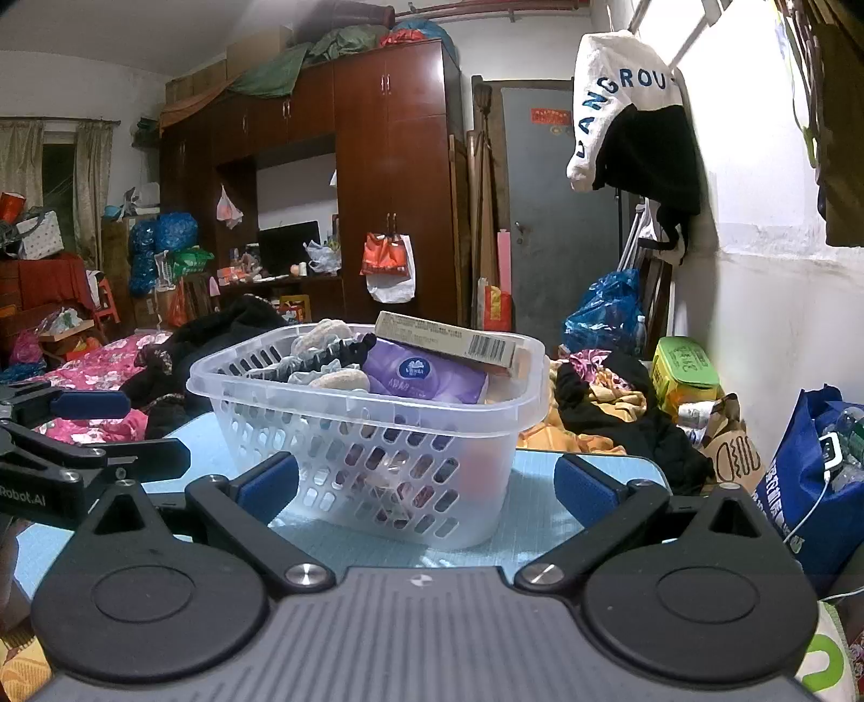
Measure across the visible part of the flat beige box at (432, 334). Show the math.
Actual size ≈ 12.2 cm
Edge pixels: (377, 319), (514, 356)
Apparent size = √((514 − 377)² + (356 − 319)²) = 142 px
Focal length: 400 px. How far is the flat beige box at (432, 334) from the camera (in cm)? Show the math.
Depth = focal length × actual size / apparent size = 400 × 12.2 / 142 = 34.4 cm
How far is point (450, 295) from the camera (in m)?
2.489
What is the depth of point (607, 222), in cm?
238.7
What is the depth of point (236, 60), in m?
2.342
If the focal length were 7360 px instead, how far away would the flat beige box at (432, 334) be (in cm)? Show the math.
Depth = focal length × actual size / apparent size = 7360 × 12.2 / 142 = 632.3 cm
